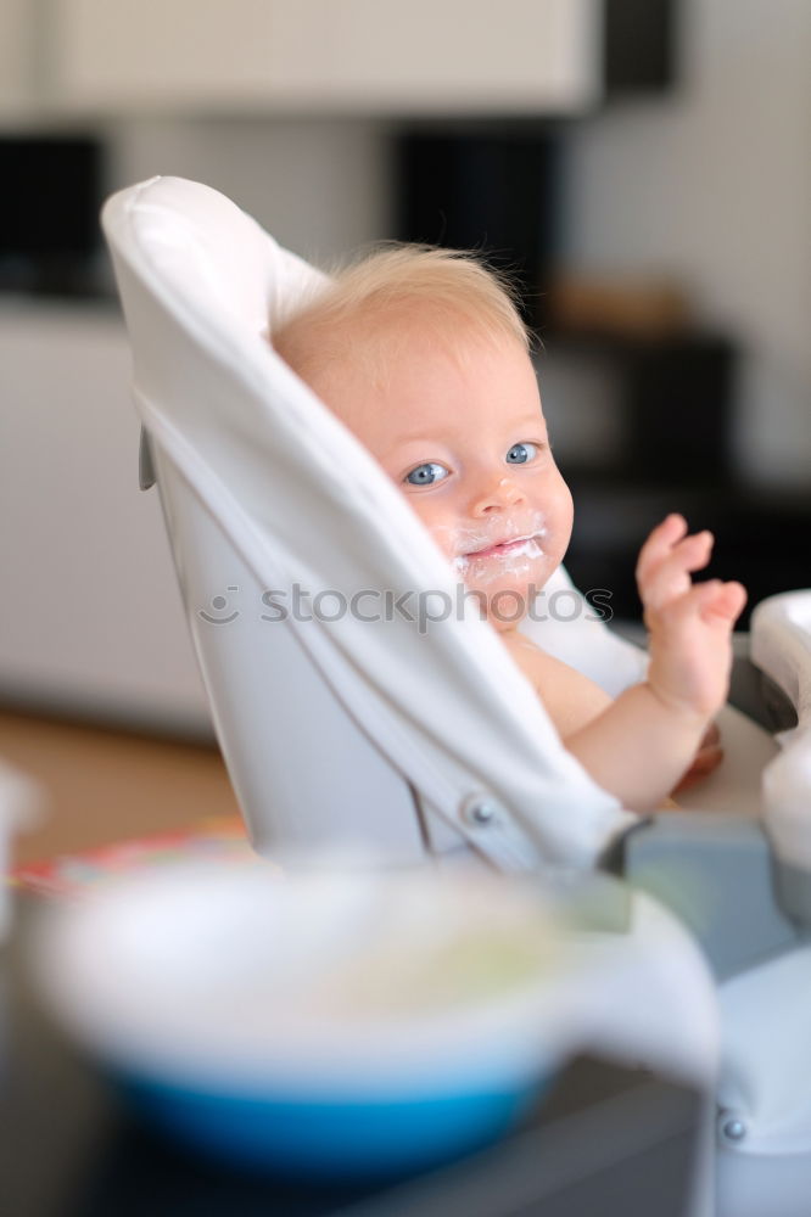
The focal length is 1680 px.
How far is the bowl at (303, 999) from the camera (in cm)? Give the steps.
Opposite edges: (46, 996), (554, 1013)
Actual size ≈ 18.0 cm
Size in pixels = √((554 - 46)² + (1013 - 996)²) = 508 px
Depth = focal length × actual size / size in pixels = 1680 × 18.0 / 508 = 59.5 cm
